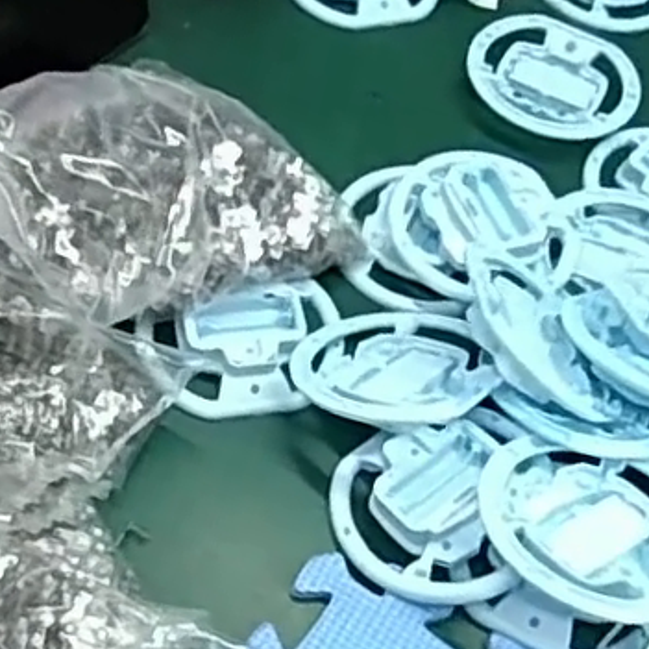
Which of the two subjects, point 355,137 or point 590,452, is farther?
point 355,137

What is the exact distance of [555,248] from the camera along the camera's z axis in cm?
58.1

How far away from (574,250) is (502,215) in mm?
47

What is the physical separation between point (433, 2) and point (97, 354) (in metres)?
0.371

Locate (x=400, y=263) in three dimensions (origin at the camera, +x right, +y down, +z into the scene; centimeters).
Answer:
(4.0, -3.2, 56.3)

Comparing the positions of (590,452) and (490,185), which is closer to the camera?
(590,452)

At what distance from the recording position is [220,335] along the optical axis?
0.522m

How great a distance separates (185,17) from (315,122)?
0.110 m

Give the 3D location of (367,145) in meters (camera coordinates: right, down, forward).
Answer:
(0.026, -0.109, 0.657)

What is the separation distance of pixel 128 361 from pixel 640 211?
31.0 centimetres

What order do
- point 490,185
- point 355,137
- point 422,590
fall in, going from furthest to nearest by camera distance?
point 355,137 → point 490,185 → point 422,590

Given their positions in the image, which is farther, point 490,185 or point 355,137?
point 355,137

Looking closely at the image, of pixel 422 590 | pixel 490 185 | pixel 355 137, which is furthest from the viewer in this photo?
pixel 355 137

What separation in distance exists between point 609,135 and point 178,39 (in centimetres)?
27.1

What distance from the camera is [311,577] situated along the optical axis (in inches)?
18.18

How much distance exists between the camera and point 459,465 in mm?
483

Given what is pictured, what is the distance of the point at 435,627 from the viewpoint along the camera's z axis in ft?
1.534

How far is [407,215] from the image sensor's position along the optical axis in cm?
58.0

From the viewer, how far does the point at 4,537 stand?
16.88 inches

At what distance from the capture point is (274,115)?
0.658 meters

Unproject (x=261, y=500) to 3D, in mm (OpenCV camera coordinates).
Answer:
(-31, 88, 519)

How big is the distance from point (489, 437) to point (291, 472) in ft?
0.341

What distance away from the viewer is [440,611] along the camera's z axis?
463 mm
